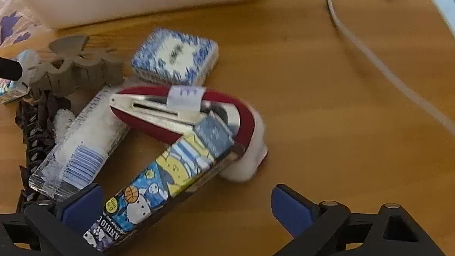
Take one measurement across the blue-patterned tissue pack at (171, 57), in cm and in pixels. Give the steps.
Real size ≈ 6.3 cm
Endpoints: (137, 50), (212, 67)
Apparent size = √((212 - 137)² + (67 - 50)²) = 77 px
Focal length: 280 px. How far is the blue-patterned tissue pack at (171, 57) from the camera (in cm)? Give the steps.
Depth = focal length × real size / apparent size = 280 × 6.3 / 77 = 22.9 cm
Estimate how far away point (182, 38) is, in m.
0.223
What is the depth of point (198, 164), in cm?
13.9
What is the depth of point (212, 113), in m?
0.151
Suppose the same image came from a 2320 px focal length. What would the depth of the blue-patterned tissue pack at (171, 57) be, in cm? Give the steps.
Depth = focal length × real size / apparent size = 2320 × 6.3 / 77 = 189.8 cm
